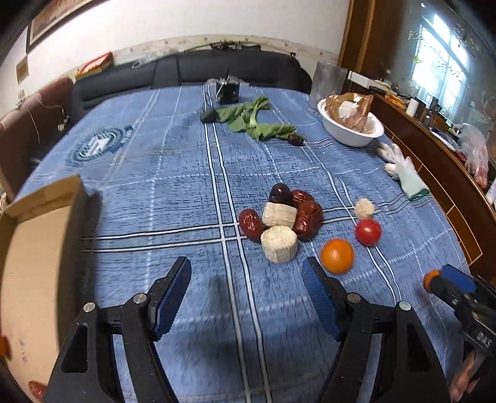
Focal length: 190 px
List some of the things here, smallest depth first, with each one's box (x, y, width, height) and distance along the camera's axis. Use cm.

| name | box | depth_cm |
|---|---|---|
| orange fruit | [320, 239, 34, 36] | 15.0 |
| beige cylindrical chunk | [261, 226, 37, 37] | 15.5 |
| dried red date | [239, 209, 27, 33] | 17.0 |
| red cherry tomato | [355, 219, 27, 27] | 17.2 |
| dried red date | [293, 200, 30, 41] | 17.4 |
| beige cylindrical chunk | [262, 202, 35, 26] | 17.6 |
| dried red date | [269, 183, 23, 23] | 19.6 |
| small beige ball | [354, 198, 20, 22] | 20.1 |
| dried red date | [292, 189, 22, 20] | 20.3 |
| white glove | [376, 142, 53, 58] | 26.6 |
| white bowl | [317, 99, 67, 48] | 30.4 |
| black electronic device | [215, 70, 25, 35] | 37.9 |

